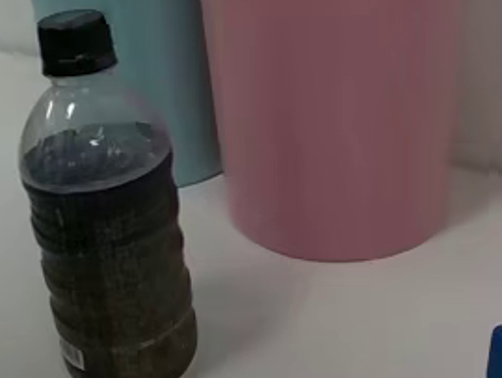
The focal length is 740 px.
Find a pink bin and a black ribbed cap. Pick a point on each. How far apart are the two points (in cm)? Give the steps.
Pink bin: pixel (331, 17), depth ≈ 37.5 cm
Black ribbed cap: pixel (67, 41), depth ≈ 29.8 cm
Gap across the image ≈ 12.2 cm
Depth gap = 37.5 − 29.8 = 7.7 cm
Distance = √(gap across the image² + depth gap²) = √(12.2² + 7.7²) = 14.4 cm
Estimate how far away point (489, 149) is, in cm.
51.7
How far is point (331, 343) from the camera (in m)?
0.381
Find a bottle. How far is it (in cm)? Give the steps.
Pixel: (101, 190)
Opposite edges: (32, 215), (177, 194)
Size in pixels = √((177 − 32)² + (215 − 194)²) = 147 px
Actual size ≈ 6.5 cm
Depth = focal length × actual size / size in pixels = 740 × 6.5 / 147 = 32.7 cm
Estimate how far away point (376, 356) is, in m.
0.369
